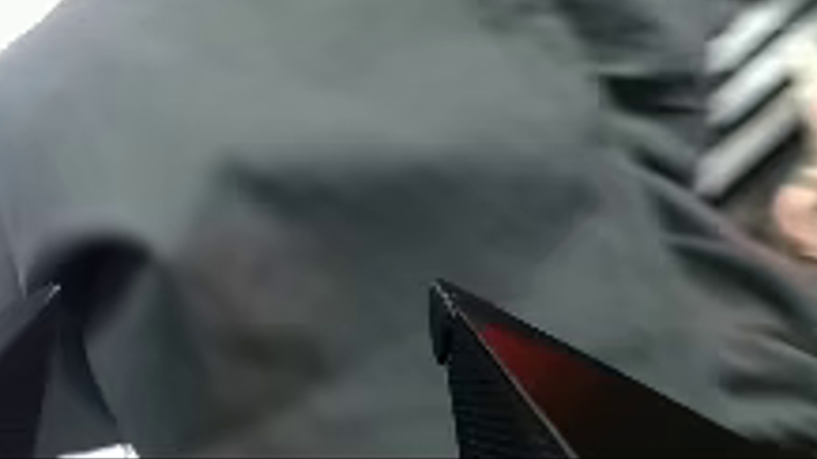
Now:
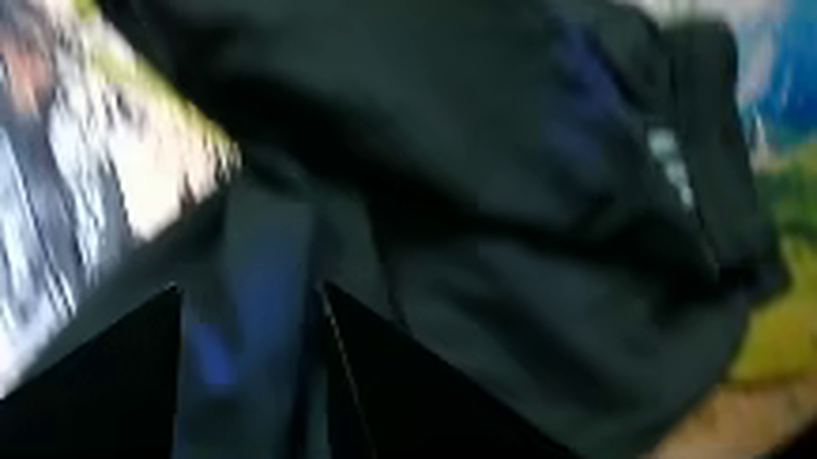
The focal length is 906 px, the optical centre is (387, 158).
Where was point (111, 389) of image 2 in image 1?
on the gripper
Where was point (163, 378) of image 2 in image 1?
on the gripper
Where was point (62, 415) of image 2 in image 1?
on the gripper
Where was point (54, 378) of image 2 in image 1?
on the gripper
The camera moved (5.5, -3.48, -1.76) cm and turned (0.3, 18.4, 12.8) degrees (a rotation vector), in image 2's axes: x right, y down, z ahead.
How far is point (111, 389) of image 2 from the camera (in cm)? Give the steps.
Match in image 1: it moves with the camera, so can't triangulate
Depth by eye ~ 11.4 cm
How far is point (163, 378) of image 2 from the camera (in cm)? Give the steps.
Match in image 1: it moves with the camera, so can't triangulate
Depth by eye ~ 13.9 cm
